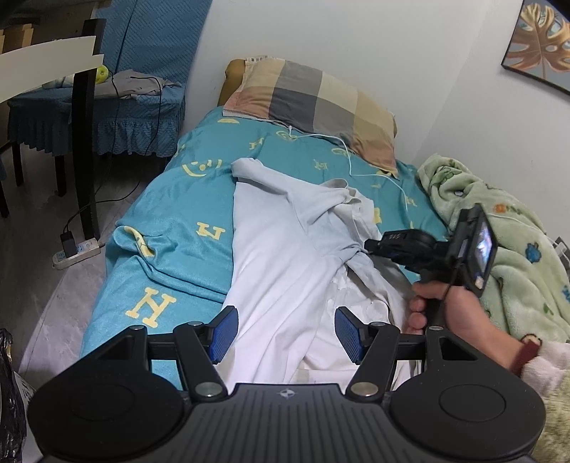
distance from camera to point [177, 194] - 411 mm
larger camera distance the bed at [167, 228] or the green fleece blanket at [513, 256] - the green fleece blanket
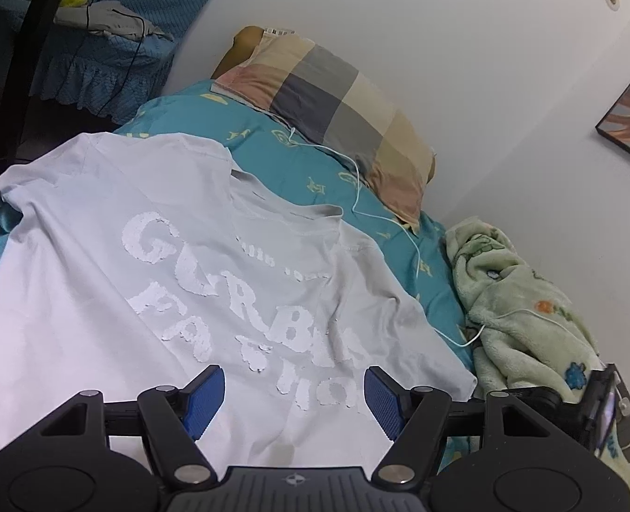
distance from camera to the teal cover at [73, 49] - 601 mm
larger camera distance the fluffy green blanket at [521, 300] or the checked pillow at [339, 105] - the checked pillow
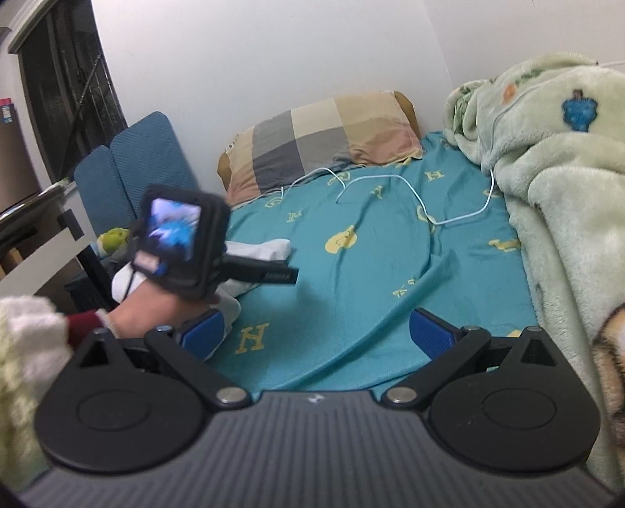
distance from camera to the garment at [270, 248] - 479 mm
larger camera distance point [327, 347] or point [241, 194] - point [241, 194]
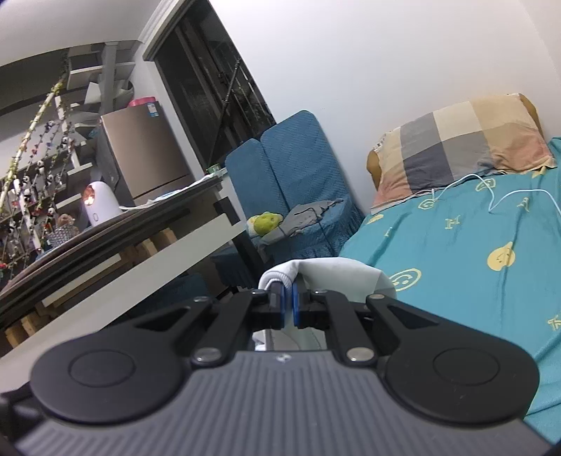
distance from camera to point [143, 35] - 1686 mm
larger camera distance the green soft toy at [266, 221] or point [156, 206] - the green soft toy at [266, 221]
